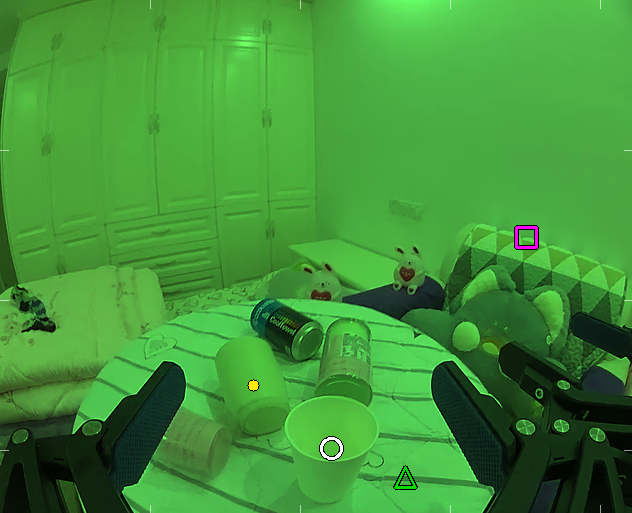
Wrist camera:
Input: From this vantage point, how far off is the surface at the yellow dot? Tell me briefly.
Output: The depth is 28.7 centimetres.
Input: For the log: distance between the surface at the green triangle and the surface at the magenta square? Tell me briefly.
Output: Looks like 101.2 centimetres.
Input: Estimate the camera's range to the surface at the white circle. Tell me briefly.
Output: Roughly 23.8 centimetres from the viewpoint.
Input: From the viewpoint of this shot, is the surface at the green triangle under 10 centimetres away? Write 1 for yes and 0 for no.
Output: 0
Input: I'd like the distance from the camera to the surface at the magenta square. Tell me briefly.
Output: Looks like 90.4 centimetres.
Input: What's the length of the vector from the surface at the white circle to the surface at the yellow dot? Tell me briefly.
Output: Around 10.5 centimetres, point to point.
